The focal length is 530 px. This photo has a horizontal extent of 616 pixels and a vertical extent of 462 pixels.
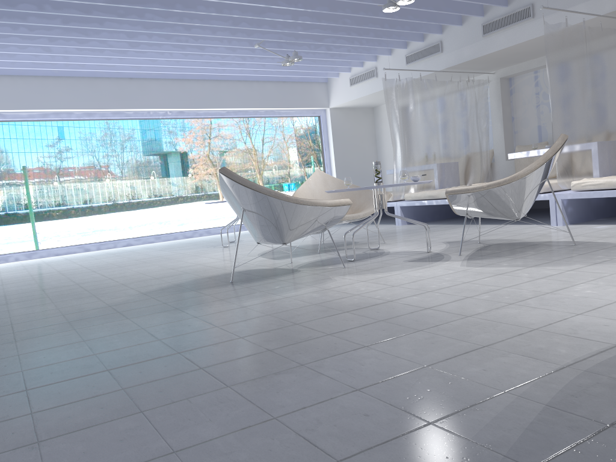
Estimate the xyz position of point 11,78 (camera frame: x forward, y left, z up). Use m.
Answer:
(7.02, 3.91, 2.01)

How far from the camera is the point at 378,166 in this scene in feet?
13.5

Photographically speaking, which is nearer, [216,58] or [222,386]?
[222,386]

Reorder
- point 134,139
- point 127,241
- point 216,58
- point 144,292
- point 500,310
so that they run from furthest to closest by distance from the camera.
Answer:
point 134,139 > point 127,241 > point 216,58 > point 144,292 > point 500,310

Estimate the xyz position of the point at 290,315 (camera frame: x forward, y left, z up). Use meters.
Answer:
(2.38, 0.08, -0.38)

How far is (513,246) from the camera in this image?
384 cm

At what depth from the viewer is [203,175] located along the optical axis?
10234 mm

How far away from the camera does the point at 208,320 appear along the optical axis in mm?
2438

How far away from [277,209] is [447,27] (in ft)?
16.1

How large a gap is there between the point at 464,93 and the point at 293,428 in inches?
272

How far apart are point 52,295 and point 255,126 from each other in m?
7.54

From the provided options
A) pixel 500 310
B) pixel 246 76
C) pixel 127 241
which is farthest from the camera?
pixel 246 76

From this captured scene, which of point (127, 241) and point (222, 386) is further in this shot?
point (127, 241)

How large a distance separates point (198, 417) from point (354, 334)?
2.51 feet

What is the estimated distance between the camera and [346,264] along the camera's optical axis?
12.4ft

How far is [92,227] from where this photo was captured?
363 inches

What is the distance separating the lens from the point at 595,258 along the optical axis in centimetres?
302

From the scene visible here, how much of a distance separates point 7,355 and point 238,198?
1699mm

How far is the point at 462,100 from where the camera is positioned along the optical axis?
290 inches

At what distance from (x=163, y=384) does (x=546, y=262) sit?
2.33 m

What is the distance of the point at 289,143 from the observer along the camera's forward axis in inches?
441

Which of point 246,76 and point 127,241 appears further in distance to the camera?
point 246,76

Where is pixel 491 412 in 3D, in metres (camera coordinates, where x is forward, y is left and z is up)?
(1.21, -0.42, -0.41)
